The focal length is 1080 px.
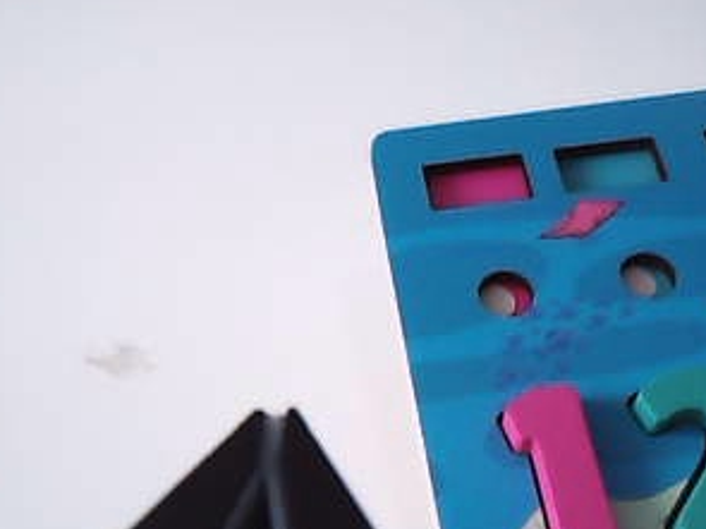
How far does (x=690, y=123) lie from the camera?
0.896ft

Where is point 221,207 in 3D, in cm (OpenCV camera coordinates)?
(-4.5, -2.0, 37.4)

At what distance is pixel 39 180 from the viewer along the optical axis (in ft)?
1.282

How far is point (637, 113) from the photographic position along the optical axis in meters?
0.274

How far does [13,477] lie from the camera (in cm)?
28.6

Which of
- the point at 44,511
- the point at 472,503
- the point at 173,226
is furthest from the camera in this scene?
the point at 173,226

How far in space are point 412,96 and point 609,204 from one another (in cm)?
17.7

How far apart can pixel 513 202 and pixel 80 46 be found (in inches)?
10.94

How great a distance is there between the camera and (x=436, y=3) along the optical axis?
0.492m

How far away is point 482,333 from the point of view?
0.790ft

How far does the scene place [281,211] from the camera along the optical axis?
0.370 m

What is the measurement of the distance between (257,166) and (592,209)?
162 millimetres

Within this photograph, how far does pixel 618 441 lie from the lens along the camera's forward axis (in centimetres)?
22.5

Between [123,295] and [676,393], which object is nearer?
[676,393]

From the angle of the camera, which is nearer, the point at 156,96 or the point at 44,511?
the point at 44,511

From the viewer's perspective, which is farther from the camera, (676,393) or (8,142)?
(8,142)

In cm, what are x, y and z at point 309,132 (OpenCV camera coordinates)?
(-1.6, -5.0, 40.9)

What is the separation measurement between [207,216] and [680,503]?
0.660 ft

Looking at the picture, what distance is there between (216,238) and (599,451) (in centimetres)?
17.3

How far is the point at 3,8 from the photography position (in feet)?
1.657

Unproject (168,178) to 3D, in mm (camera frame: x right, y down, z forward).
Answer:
(-66, -31, 388)

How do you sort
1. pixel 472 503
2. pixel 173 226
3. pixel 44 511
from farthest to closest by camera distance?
pixel 173 226 > pixel 44 511 > pixel 472 503

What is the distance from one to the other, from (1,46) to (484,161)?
11.34 inches
